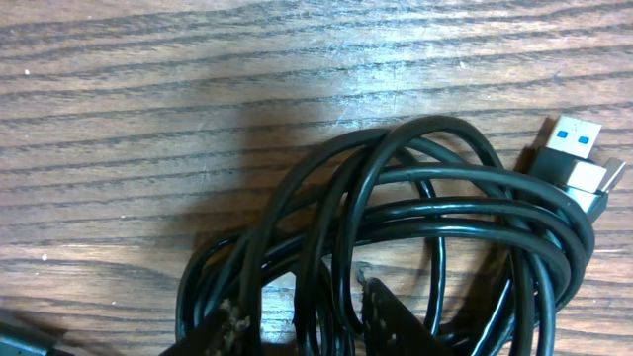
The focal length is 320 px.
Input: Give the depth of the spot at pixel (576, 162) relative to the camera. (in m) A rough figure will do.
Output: Approximately 0.10 m.
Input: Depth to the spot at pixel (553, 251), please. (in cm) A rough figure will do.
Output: 9 cm, roughly.
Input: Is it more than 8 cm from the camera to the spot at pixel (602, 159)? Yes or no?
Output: Yes.
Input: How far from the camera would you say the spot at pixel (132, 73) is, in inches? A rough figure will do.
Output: 4 in, roughly.
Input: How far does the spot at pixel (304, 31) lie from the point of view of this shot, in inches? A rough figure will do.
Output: The camera is 4 in from the spot at pixel (304, 31).
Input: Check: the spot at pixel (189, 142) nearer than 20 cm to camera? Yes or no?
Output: Yes.
